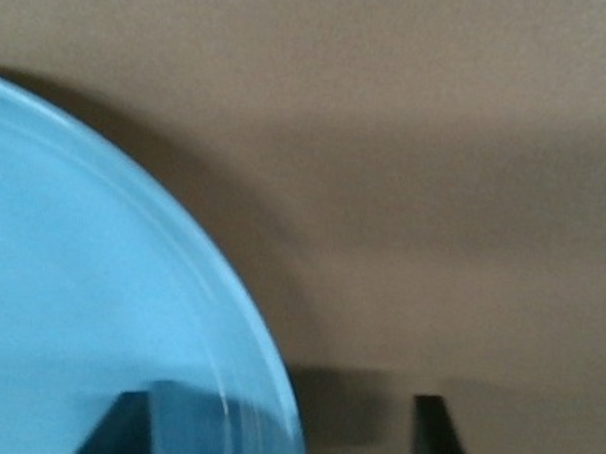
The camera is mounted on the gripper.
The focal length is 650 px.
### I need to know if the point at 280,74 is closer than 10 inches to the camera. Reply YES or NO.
YES

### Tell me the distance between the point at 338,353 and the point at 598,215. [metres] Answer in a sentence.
The segment joining the point at 338,353 and the point at 598,215 has a length of 0.071 metres.

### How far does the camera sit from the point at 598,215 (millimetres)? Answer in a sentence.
Seen from the camera, the point at 598,215 lies at a depth of 151 millimetres.

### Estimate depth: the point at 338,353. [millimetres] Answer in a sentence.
The distance from the camera to the point at 338,353 is 161 millimetres.

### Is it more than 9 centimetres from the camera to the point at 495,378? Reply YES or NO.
YES

